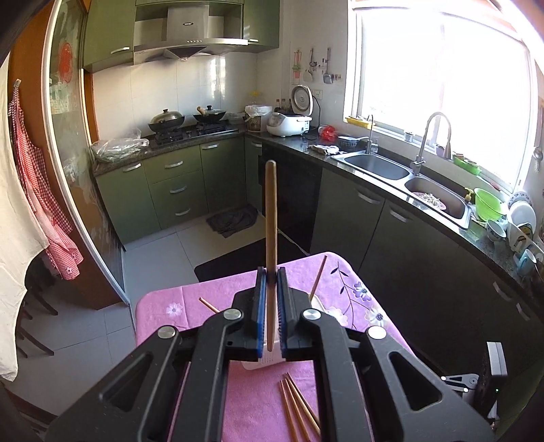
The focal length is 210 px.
<question>the camera and the spot at pixel <310, 100> less than 0.7 m apart?</question>
<answer>no</answer>
<question>Find the distance between the spot at pixel <369, 280> and the camera. A rough figure will do. Reply in plain English.</question>
<answer>The spot at pixel <369, 280> appears at a camera distance of 1.1 m.</answer>
<question>Calculate the distance from the spot at pixel <262, 100> to the spot at pixel <310, 100>. A rough figure will do. Reply in plain English.</question>
<answer>The segment joining the spot at pixel <262, 100> and the spot at pixel <310, 100> has a length of 0.8 m.</answer>
<question>Distance of the spot at pixel <375, 146> from the lens? A rough figure will do. Reply in plain English.</question>
<answer>From the lens, the spot at pixel <375, 146> is about 1.2 m away.</answer>
